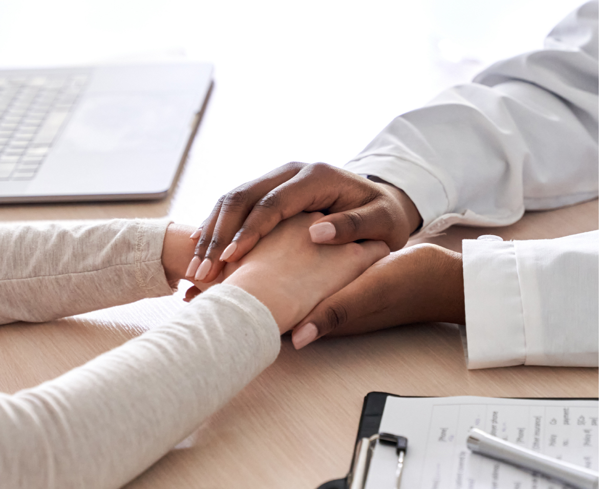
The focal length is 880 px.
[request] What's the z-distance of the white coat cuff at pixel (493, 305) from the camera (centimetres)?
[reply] 73.5 centimetres.
